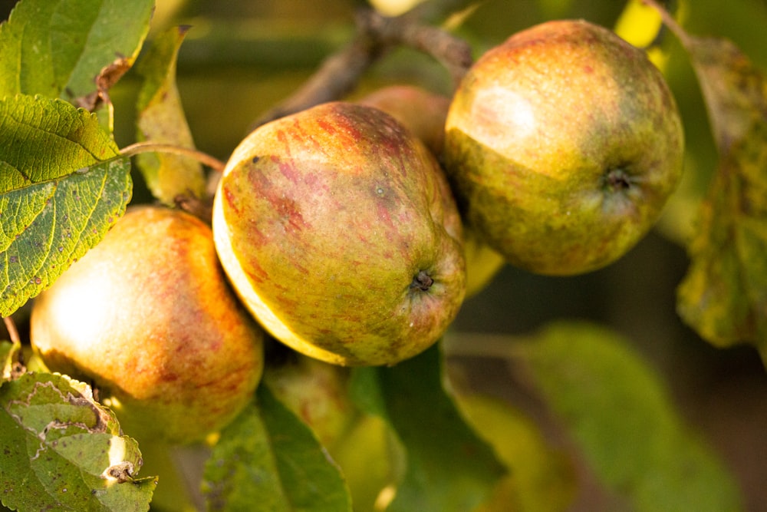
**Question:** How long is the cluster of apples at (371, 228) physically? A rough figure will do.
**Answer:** about 0.17m

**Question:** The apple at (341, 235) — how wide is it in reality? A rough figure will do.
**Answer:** about 0.07m

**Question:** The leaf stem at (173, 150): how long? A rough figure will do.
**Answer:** about 0.03m

